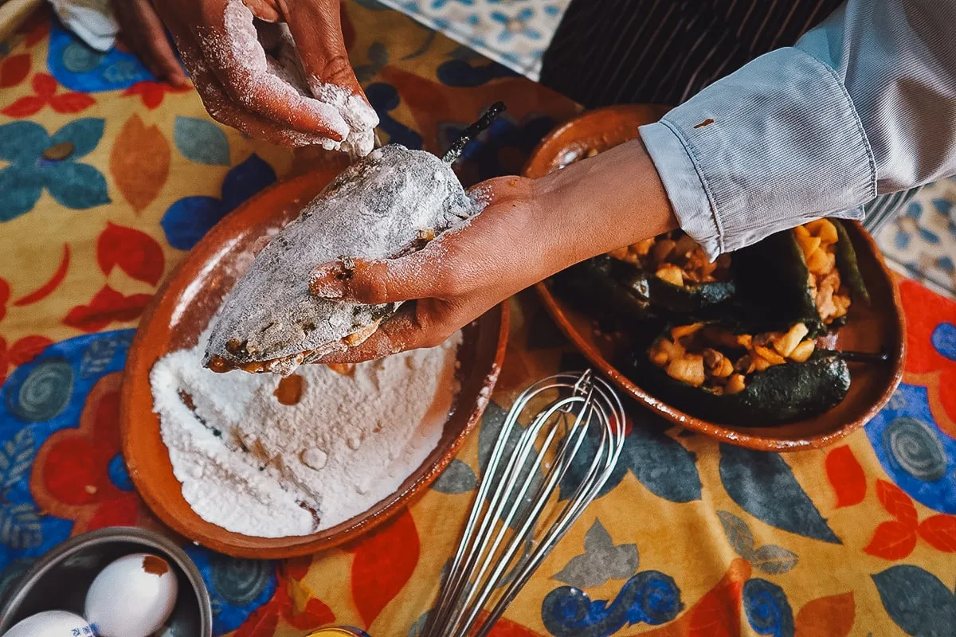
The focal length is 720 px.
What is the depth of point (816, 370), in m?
0.436
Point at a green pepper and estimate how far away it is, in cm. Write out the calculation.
Location: (758, 392)
Endpoints: (645, 388), (848, 389)
Size in the image = sqrt((848 - 645)**2 + (389 - 388)**2) = 203 px
True size ~ 12.3 cm
Distance from the camera = focal length * true size / size in the image = 720 * 12.3 / 203 = 43.6 cm
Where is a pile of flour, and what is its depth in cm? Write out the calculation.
Location: (301, 436)
Endpoints: (169, 454), (448, 413)
Size in the image = sqrt((448 - 169)**2 + (454 - 413)**2) = 282 px
True size ~ 16.7 cm
Distance from the camera = focal length * true size / size in the image = 720 * 16.7 / 282 = 42.6 cm
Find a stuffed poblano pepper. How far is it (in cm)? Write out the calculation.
Location: (742, 374)
Endpoints: (631, 363), (849, 384)
Size in the image = sqrt((849 - 631)**2 + (384 - 363)**2) = 219 px
True size ~ 13.4 cm
Distance from the camera = focal length * true size / size in the image = 720 * 13.4 / 219 = 44.1 cm
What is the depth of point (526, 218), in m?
0.359
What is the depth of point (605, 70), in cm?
54.4
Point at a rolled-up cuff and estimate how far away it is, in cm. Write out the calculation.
Location: (763, 153)
Endpoints: (664, 183), (859, 123)
Size in the image = sqrt((859 - 664)**2 + (183 - 123)**2) = 204 px
True size ~ 9.6 cm
Distance from the camera = focal length * true size / size in the image = 720 * 9.6 / 204 = 33.9 cm
